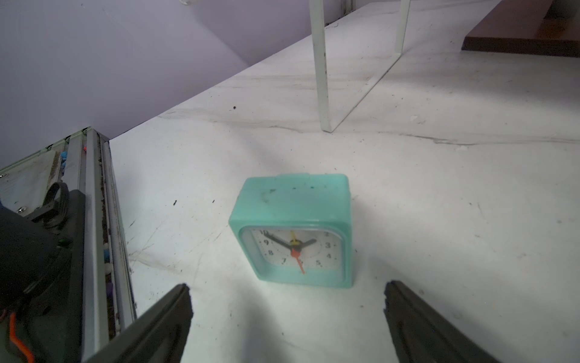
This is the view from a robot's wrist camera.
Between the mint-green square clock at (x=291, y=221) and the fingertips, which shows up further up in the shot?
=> The mint-green square clock at (x=291, y=221)
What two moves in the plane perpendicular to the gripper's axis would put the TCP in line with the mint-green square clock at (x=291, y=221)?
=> Right: 0.1 cm, then up: 3.0 cm
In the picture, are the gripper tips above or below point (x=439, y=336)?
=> Above
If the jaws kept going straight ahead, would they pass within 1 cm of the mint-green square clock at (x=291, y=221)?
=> Nope
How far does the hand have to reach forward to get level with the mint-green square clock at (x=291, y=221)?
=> 1.2 cm
